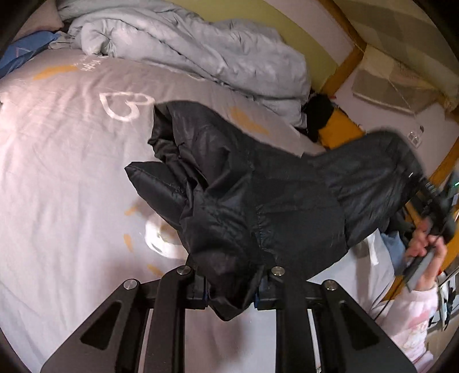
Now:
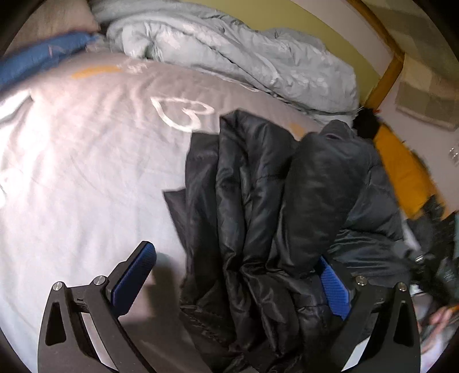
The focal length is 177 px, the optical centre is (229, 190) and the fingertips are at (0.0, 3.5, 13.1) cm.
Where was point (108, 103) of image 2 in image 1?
[63, 101]
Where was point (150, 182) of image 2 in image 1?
[90, 164]
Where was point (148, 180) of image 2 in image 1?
[89, 162]
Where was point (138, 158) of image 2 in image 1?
[83, 146]
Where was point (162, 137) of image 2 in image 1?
[104, 127]
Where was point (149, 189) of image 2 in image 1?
[89, 169]
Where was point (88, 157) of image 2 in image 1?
[45, 148]
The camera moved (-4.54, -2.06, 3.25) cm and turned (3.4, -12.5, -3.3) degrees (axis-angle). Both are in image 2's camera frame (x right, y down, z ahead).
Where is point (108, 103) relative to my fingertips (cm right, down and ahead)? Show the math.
Match in image 1: (63, 101)
Lens distortion: too large to triangulate
Depth by eye: about 20.5 cm
Right of the camera: about -18.9 cm
Down from the camera: about -13.8 cm
From the fingertips = (right, down, depth) - fingertips = (-18.9, -13.8, 20.5) - (0.0, 3.5, 13.1) = (-18.9, -17.3, 7.4) cm
Is that point where the fingertips would close? no
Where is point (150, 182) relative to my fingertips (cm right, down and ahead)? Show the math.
Match in image 1: (90, 164)
Lens distortion: too large to triangulate
Depth by eye: about 15.4 cm
Right of the camera: about -7.4 cm
Down from the camera: about -0.8 cm
From the fingertips = (right, down, depth) - fingertips = (-7.4, -0.8, 15.4) - (0.0, 3.5, 13.1) = (-7.4, -4.3, 2.3) cm
Is that point where the fingertips would close? no
